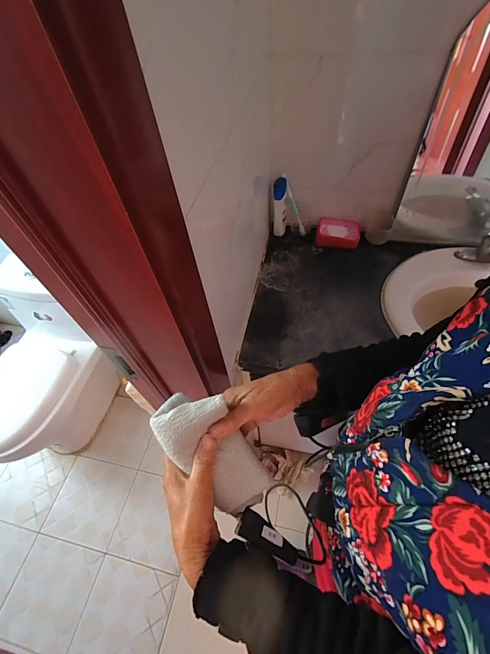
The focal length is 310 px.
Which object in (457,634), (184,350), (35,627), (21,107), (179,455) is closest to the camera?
(457,634)

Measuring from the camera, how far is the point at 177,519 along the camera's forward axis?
0.33 m

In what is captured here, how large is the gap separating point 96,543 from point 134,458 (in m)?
0.32

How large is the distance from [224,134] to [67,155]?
3.444 feet

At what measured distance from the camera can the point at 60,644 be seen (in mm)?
1037

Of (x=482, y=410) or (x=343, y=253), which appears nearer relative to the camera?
(x=482, y=410)

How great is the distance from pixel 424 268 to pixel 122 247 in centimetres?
83.4

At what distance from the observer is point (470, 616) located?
15.8 cm

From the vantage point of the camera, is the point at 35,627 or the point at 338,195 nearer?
the point at 338,195

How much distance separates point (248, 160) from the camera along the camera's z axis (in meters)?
1.31

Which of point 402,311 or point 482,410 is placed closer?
point 482,410

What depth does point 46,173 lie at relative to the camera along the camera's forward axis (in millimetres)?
235

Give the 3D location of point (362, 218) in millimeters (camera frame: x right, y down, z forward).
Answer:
(351, -323, 935)

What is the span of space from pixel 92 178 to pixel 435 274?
2.868 ft

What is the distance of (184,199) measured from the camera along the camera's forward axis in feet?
4.51

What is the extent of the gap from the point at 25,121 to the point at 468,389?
1.136 feet

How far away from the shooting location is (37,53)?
0.17 meters

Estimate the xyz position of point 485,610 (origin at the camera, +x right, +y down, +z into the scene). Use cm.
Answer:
(11.8, 13.9, 15.4)

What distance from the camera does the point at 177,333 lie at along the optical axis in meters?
0.40

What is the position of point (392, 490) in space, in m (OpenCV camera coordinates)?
(0.107, 0.119, 0.229)

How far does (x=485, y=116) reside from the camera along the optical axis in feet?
5.43

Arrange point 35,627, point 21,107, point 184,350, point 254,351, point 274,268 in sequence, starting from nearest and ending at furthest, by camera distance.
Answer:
point 21,107
point 184,350
point 254,351
point 274,268
point 35,627

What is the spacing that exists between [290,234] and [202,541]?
2.814 feet
